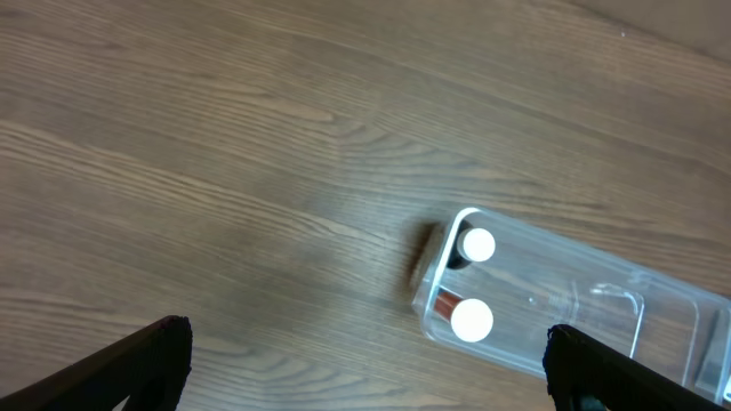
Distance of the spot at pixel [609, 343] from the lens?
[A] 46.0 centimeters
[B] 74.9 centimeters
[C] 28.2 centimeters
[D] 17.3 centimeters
A
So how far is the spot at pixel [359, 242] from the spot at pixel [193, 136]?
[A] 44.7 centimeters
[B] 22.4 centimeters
B
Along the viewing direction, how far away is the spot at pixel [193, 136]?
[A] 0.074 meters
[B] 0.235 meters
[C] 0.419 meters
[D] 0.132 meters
C
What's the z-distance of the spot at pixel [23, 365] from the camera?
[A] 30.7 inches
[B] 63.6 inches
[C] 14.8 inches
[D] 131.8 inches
C
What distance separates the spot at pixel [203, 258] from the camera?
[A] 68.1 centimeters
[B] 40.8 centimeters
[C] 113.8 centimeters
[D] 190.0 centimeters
B
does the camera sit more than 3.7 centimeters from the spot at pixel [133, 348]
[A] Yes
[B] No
A
